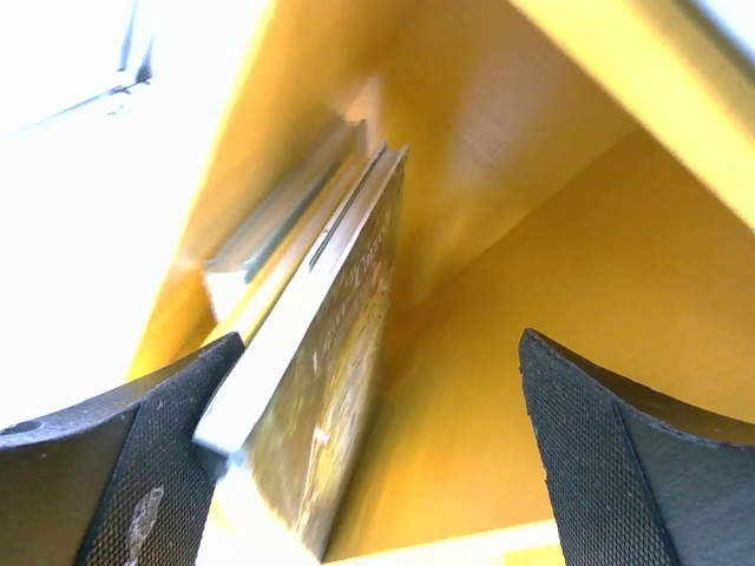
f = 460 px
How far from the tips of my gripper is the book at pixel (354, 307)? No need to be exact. Around 27 millimeters.
